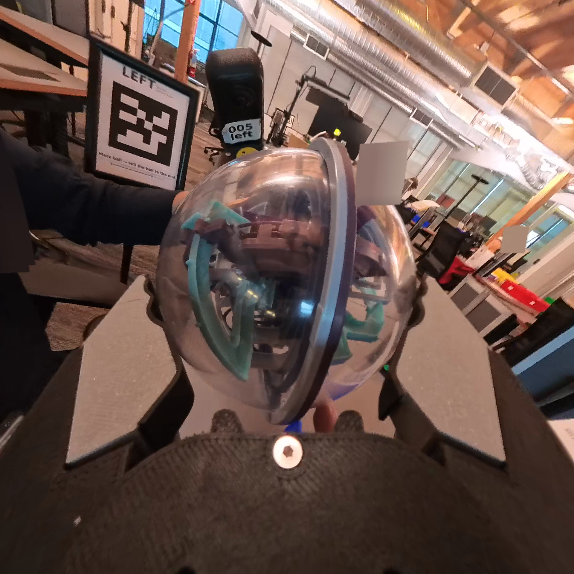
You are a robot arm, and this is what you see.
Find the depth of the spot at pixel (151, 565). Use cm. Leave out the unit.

3.7

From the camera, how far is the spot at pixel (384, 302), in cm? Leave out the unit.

10.8

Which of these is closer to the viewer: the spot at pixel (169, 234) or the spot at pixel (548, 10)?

spot at pixel (169, 234)

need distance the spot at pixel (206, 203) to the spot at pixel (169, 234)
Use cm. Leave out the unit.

2.6

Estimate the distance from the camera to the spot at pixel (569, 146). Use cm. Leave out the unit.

415.7

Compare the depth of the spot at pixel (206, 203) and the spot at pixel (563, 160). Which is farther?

spot at pixel (563, 160)

